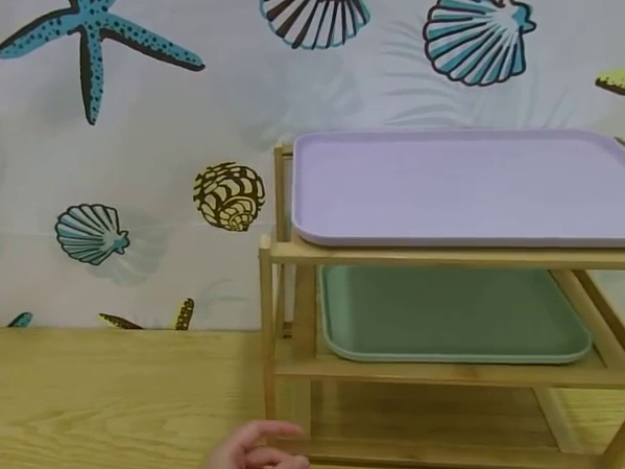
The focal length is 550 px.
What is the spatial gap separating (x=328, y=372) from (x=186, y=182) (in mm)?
283

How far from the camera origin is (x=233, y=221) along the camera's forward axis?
0.662 m

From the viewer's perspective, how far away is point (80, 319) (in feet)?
2.432

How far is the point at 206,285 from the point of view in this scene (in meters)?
0.719

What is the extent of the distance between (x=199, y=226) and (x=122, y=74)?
0.684ft

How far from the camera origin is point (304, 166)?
0.520 meters

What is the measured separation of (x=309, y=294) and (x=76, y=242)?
0.980ft

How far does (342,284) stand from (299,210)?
0.172 m

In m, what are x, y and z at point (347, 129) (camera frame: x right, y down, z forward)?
(0.034, -0.119, 0.587)

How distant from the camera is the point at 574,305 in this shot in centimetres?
57.2

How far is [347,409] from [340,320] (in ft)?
0.466

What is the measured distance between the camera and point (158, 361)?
0.696 meters

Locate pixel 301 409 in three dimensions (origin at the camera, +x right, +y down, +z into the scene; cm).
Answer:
(-1.2, 21.8, 61.4)

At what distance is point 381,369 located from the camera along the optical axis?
49.5 cm

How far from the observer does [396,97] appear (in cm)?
57.5

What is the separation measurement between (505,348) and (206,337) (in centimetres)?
39.6

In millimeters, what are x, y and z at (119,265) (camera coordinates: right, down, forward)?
(-247, 44, 687)

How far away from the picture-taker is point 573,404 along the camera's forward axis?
2.171ft
